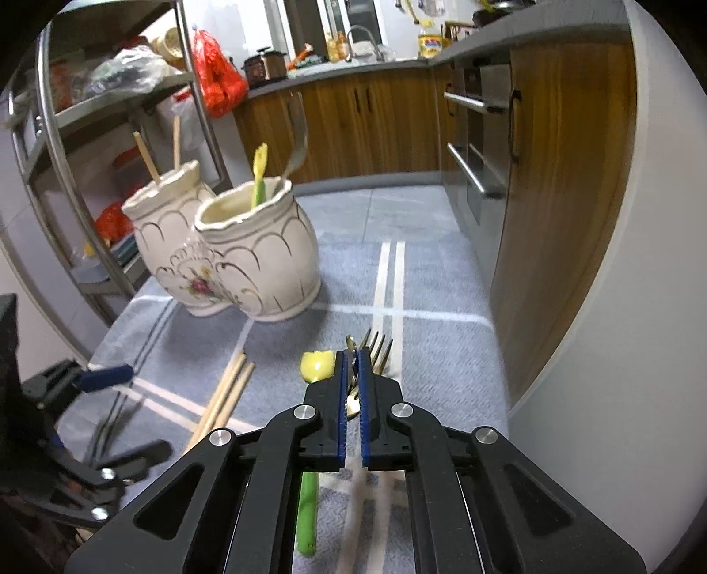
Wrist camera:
Operator: i need the depth for point 416,445
Reply in plain English.
Robot: It's about 2.5 inches away.
Operator: Which lies at a shorter distance from the camera: point 415,265 or point 290,366? Reply in plain English.
Robot: The nearer one is point 290,366.
Operator: Taking point 299,359 as the reference, how far behind it is point 318,100 in depth? Reply in plain English.
Robot: My estimate is 41.7 inches.
Operator: How far does the camera sit from point 543,297? Reply in plain English.
Robot: I'd estimate 14.7 inches.
